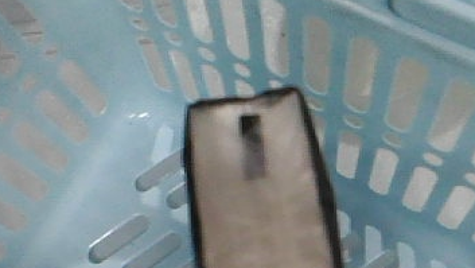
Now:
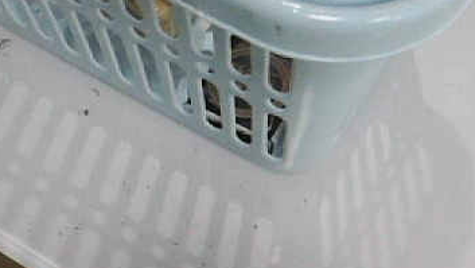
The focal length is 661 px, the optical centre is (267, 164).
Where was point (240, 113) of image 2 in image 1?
out of view
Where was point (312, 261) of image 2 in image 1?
out of view
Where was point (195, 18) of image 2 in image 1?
out of view
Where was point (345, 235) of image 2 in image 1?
out of view
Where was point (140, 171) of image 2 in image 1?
out of view
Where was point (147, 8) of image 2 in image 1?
out of view
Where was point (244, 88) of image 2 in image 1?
out of view
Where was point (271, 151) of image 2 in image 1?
out of view
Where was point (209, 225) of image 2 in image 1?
out of view
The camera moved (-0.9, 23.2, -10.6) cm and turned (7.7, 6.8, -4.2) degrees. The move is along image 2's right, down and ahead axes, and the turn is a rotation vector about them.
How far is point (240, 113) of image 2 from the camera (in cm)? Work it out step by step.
Same point in image 1: out of view, so can't triangulate
Depth by eye ≈ 36.8 cm
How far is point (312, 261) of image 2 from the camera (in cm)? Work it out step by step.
Same point in image 1: out of view, so can't triangulate
Depth by eye ≈ 37.1 cm
